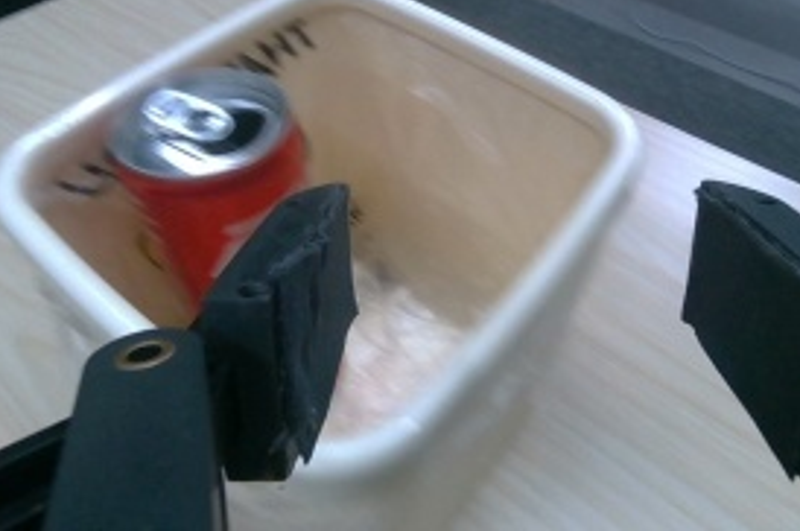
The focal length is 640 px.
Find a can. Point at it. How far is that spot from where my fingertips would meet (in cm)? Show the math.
Where the fingertips would meet: at (513, 217), depth ≈ 11.2 cm
Can: at (208, 144), depth ≈ 19.2 cm
Forward = object depth − fingertip depth = 19.2 − 11.2 = 8.0 cm
Right of the fingertips ≈ -8.6 cm
Down from the fingertips ≈ -1.7 cm
Total distance = √(forward² + right² + down²) = √(8.0² + (-8.6)² + (-1.7)²) = 11.9 cm
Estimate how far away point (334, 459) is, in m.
0.13
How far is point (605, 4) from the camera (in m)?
1.77
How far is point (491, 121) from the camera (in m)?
0.26
